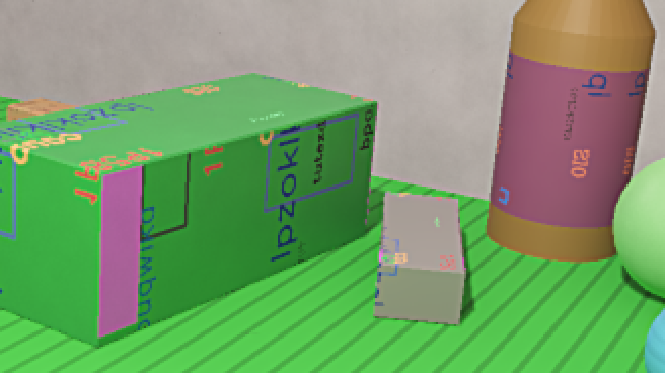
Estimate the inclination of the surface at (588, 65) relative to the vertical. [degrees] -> 1
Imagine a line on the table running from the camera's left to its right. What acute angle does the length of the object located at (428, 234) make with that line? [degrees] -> 86
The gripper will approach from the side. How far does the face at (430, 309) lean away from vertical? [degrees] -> 0
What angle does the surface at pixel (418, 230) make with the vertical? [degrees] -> 90
